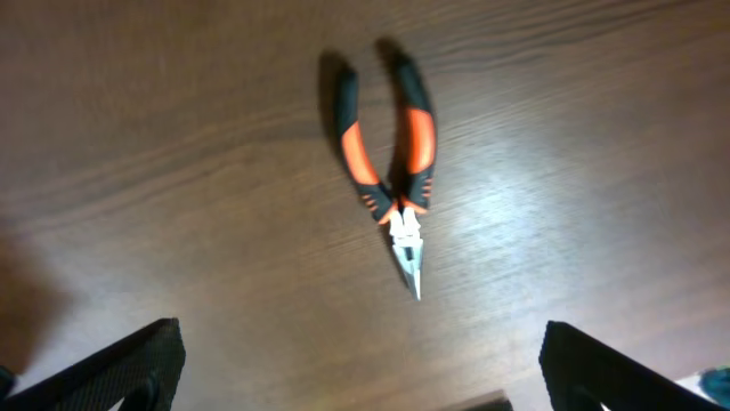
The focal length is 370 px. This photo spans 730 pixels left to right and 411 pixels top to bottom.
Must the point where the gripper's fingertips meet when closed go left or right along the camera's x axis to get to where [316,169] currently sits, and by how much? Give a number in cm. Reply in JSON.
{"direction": "left", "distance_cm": 2.6}

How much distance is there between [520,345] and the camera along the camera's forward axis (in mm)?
324

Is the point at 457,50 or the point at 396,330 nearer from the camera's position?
the point at 457,50

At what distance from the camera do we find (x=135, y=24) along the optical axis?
0.563 ft

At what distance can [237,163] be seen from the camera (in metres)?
0.211

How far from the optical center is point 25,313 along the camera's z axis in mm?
243

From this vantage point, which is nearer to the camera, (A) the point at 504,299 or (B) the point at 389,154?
(B) the point at 389,154

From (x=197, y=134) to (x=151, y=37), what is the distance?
5.0 centimetres

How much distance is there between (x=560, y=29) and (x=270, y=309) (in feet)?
0.828

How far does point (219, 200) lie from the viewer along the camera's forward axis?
0.221 meters

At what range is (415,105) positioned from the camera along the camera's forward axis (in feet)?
0.625

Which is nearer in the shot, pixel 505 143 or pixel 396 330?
pixel 505 143

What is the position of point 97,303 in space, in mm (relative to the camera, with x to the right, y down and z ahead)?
(-177, 66, 246)

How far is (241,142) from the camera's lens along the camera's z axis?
205 mm

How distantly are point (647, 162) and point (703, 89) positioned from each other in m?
0.051

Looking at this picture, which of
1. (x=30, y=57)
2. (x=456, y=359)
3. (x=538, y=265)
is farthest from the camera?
(x=456, y=359)

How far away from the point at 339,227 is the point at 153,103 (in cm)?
12.5

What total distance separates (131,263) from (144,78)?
0.118 meters

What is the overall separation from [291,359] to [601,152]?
0.886 ft

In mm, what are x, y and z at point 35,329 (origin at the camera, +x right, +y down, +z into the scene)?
(-222, 85, 250)

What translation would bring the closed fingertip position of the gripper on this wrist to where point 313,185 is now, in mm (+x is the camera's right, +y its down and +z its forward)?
(-29, -46, 129)

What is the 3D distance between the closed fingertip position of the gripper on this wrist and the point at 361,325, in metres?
0.201

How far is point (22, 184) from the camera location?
201mm

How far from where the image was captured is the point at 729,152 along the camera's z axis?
0.251m

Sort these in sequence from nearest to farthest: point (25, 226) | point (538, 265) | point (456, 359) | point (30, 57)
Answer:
point (30, 57)
point (25, 226)
point (538, 265)
point (456, 359)

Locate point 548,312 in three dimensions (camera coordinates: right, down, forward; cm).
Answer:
(15.6, 9.0, 30.7)

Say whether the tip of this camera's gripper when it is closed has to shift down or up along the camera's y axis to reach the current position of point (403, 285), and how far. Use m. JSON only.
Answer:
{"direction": "down", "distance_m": 0.025}
